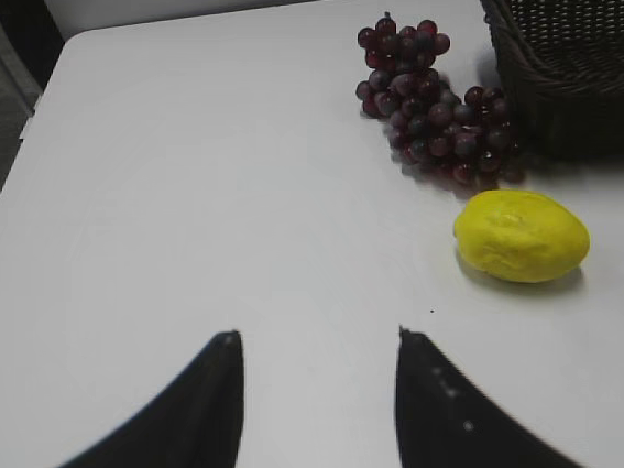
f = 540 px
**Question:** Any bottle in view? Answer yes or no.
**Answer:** No

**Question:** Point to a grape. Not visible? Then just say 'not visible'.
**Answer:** <429, 105>

